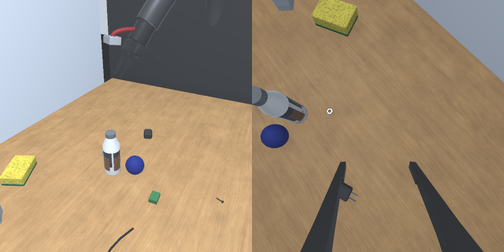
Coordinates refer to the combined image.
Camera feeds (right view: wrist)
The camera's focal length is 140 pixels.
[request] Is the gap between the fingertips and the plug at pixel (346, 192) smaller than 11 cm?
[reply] No
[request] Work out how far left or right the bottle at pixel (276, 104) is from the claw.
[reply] 16.8 cm left
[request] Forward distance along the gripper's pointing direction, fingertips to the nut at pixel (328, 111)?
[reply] 24.0 cm
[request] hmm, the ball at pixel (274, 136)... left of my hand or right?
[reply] Left
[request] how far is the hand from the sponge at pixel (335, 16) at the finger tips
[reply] 40.4 cm
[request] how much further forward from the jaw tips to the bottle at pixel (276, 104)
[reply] 15.2 cm
